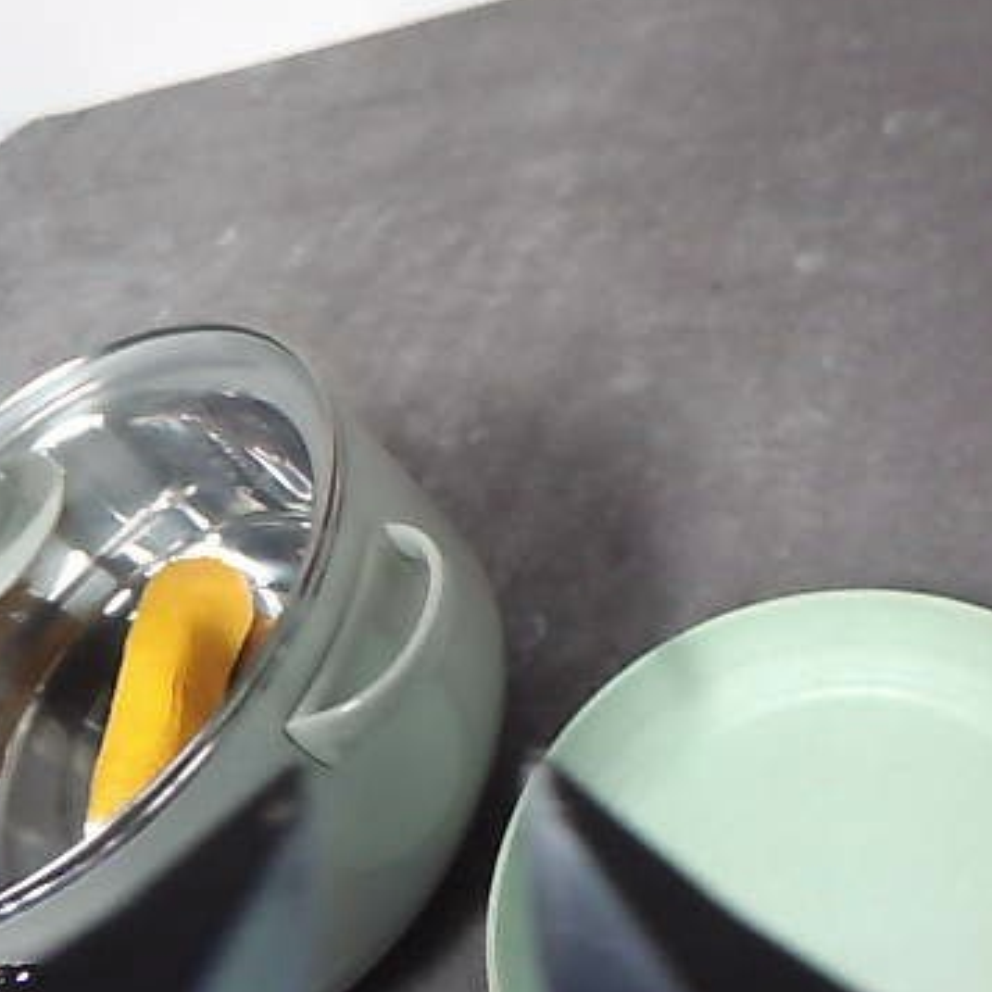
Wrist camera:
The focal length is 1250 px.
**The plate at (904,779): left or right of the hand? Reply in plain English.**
Right, judging by the image.

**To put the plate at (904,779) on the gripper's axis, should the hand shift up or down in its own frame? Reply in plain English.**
Shift down.

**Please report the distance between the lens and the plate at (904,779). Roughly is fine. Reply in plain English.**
The depth is 37 centimeters.

